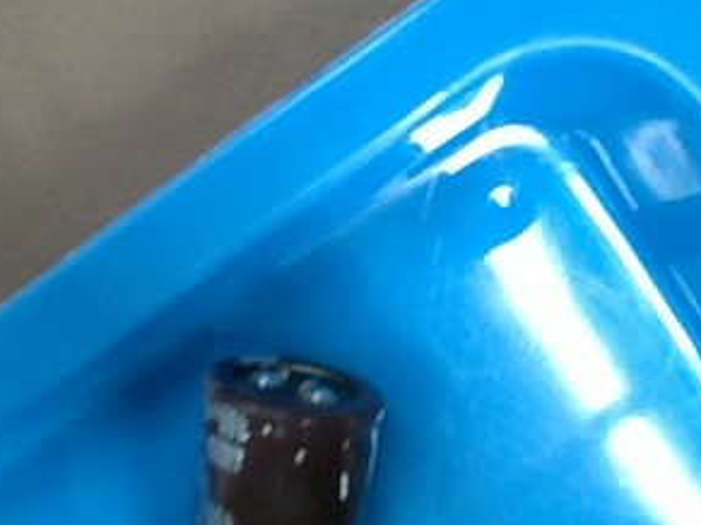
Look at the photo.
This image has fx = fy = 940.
Do you think pixel (285,186) or pixel (408,490) is closer to the camera?
Pixel (285,186).

How far do you reckon pixel (408,490) is from pixel (193,138), in centimetres?
About 7.3 centimetres.

How far from the camera would you say pixel (309,186) is, in centimetres?
About 13.3 centimetres.

